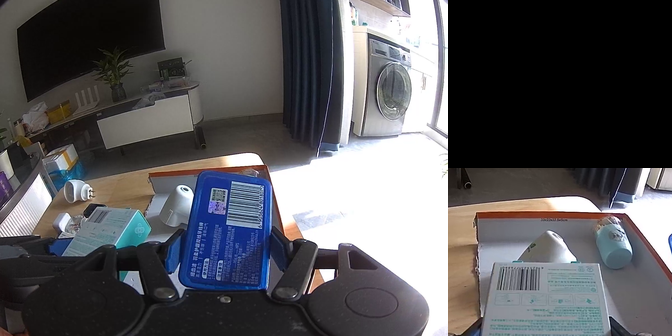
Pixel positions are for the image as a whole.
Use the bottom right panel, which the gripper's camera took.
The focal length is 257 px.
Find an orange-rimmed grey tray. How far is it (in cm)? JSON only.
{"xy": [654, 284], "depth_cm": 30.2}
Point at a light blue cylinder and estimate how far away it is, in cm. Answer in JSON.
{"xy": [614, 244], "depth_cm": 31.9}
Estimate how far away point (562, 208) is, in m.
0.454
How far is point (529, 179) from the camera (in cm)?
139.6
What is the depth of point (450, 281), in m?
0.293
